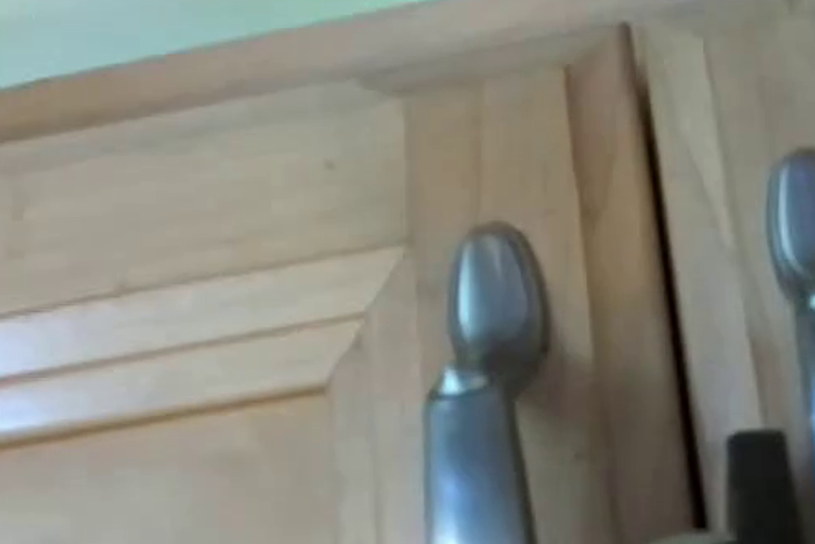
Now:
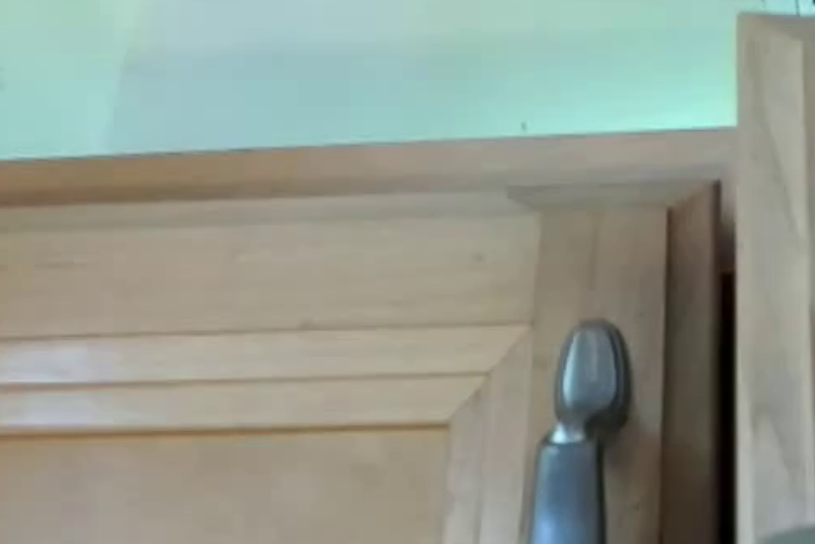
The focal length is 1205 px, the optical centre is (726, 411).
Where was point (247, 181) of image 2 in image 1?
[46, 119]
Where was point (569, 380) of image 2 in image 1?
[466, 307]
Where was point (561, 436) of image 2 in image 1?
[453, 385]
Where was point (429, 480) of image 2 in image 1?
[314, 460]
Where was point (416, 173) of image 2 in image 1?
[250, 76]
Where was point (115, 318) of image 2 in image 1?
out of view
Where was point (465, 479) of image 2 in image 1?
[356, 452]
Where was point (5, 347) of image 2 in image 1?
out of view
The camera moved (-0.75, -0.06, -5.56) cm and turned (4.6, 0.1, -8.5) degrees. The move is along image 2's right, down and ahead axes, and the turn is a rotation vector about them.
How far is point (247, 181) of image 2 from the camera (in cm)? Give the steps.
Same point in image 1: (46, 119)
Lens distortion: small
Corrected for the turn = (46, 119) rotated by (-4.6, -0.1, 8.5) degrees = (99, 124)
Disparity in x = 99 - 247 = -148 px
Pixels from centre = 99 - 726 = -627 px
Depth = (focal length * move right - pixels from centre * move ahead) / disparity = (1205 * (-0.75) - (-627) * (-5.56)) / (-148) = (-903.75 - 3486.12) / (-148) = -4389.87 / (-148) = 29.7 cm
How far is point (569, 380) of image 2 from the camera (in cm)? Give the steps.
Same point in image 1: (466, 307)
Lens distortion: small
Corrected for the turn = (466, 307) rotated by (-4.6, -0.1, 8.5) degrees = (476, 366)
Disparity in x = 476 - 569 = -93 px
Pixels from centre = 476 - 726 = -250 px
Depth = (focal length * move right - pixels from centre * move ahead) / disparity = (1205 * (-0.75) - (-250) * (-5.56)) / (-93) = (-903.75 - 1390) / (-93) = -2293.75 / (-93) = 24.7 cm
